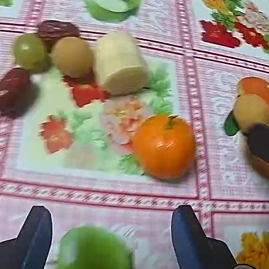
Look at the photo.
Do you know how wide the orange at (163,146) is? In mm, please. Tell me briefly. -> Close to 35 millimeters.
Depth of the orange at (163,146) from the viewer? In mm, please. Tell me briefly. -> Close to 160 millimeters.
